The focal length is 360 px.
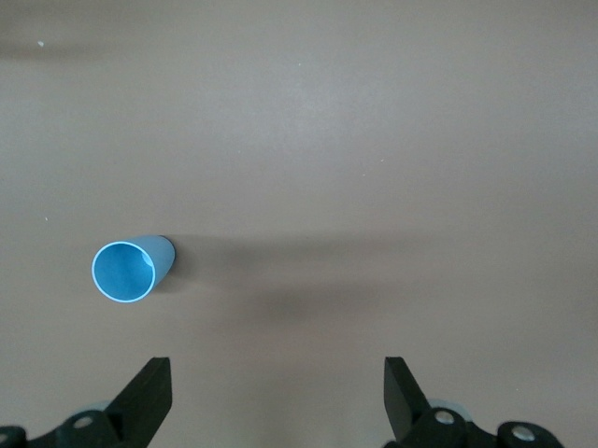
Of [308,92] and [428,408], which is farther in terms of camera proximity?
[308,92]

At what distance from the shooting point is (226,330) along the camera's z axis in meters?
0.573

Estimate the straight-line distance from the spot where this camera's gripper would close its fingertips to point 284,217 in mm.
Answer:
382

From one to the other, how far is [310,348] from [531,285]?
355 mm

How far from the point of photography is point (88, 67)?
501 millimetres

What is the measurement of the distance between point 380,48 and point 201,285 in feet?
1.414

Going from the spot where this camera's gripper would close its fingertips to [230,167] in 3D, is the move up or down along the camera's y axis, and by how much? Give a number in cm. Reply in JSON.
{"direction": "up", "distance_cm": 15.0}

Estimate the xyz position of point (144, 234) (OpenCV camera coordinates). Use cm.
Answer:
(-23.8, 1.0, 54.6)

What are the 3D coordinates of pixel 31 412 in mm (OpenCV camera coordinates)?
(-455, 310, 606)

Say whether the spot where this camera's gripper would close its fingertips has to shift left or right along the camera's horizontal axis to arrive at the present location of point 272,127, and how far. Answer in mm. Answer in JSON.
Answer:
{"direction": "left", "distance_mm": 32}

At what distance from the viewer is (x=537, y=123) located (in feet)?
1.665

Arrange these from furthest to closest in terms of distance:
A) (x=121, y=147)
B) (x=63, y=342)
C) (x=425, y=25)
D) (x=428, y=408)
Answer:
(x=63, y=342)
(x=121, y=147)
(x=425, y=25)
(x=428, y=408)

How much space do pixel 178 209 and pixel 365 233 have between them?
0.280 metres

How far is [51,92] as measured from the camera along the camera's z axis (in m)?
0.508

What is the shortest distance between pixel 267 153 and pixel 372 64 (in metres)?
0.189

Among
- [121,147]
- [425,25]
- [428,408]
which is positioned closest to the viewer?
[428,408]

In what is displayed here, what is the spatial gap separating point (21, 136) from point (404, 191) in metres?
0.561

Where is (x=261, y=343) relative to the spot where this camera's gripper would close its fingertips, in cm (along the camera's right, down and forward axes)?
(-5.5, 12.1, 41.2)

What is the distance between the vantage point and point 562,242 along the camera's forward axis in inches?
21.23

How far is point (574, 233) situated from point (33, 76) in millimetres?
816

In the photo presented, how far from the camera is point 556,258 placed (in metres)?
0.544

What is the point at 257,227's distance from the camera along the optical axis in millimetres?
541

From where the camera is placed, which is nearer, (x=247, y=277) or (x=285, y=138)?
(x=285, y=138)

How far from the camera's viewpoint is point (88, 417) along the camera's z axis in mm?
104

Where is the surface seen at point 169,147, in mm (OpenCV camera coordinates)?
(-191, -116, 521)

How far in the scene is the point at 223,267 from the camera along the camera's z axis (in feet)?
1.816
